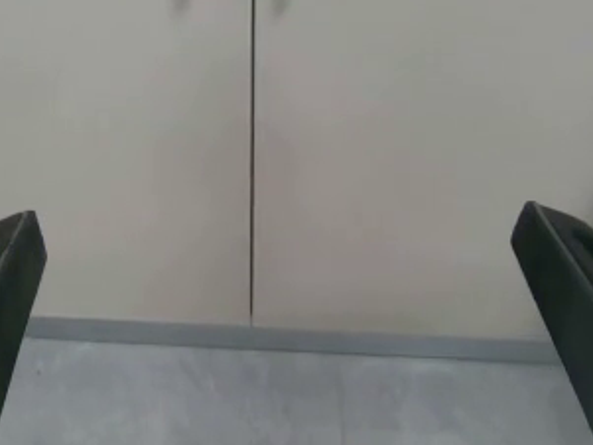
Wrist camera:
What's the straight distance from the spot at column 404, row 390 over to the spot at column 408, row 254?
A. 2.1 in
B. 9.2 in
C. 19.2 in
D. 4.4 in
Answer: B.
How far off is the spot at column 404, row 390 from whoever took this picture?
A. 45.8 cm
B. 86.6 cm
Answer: B.
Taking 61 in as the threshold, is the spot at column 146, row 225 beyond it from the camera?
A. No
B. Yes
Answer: A.
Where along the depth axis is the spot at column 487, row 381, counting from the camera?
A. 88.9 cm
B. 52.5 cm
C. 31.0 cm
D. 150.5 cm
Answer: A.
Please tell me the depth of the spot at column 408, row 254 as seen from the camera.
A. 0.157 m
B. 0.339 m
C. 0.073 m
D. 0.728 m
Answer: D.
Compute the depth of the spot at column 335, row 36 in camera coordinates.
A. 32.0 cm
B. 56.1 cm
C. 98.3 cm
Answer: B.
